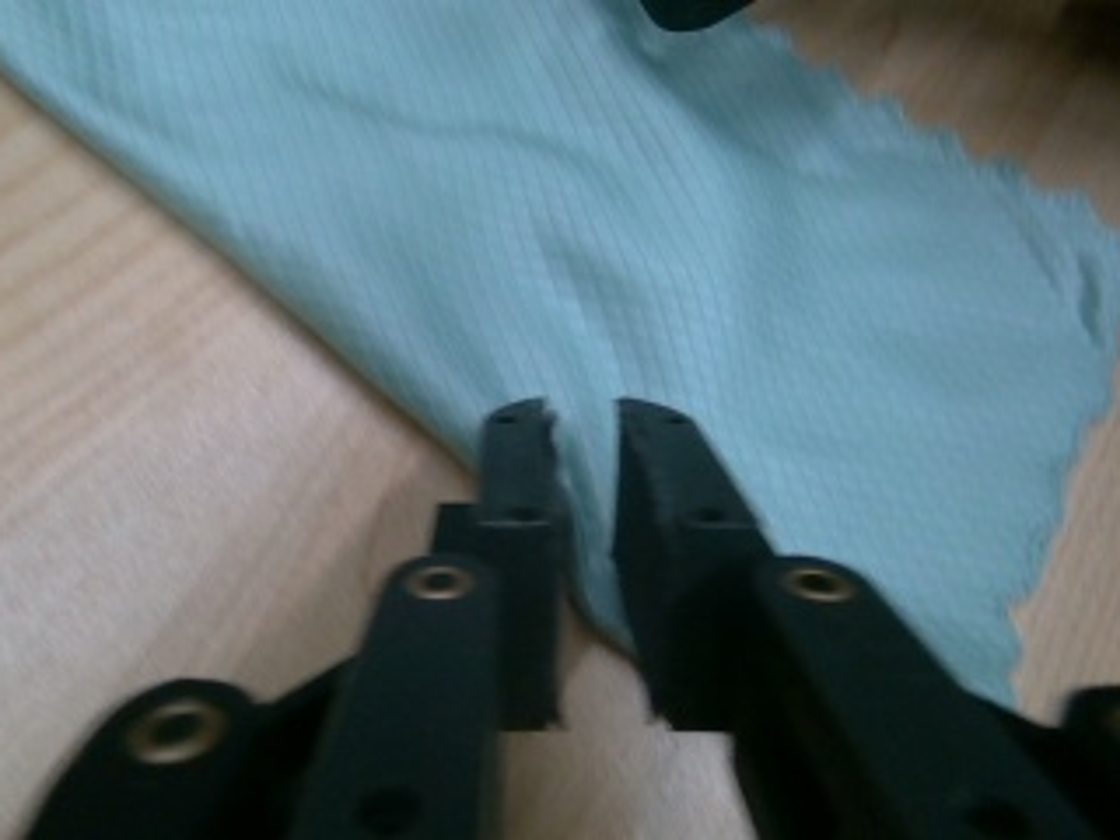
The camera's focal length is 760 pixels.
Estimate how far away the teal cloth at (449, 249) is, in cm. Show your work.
Real size ~ 17.4 cm
Edges: (56, 117), (1074, 461)
Size in pixels = sqrt((1074 - 56)**2 + (461 - 117)**2) = 1075 px
Depth = focal length * real size / size in pixels = 760 * 17.4 / 1075 = 12.3 cm
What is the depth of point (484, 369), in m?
0.103
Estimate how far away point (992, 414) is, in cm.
12.5
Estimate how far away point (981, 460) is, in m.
0.119
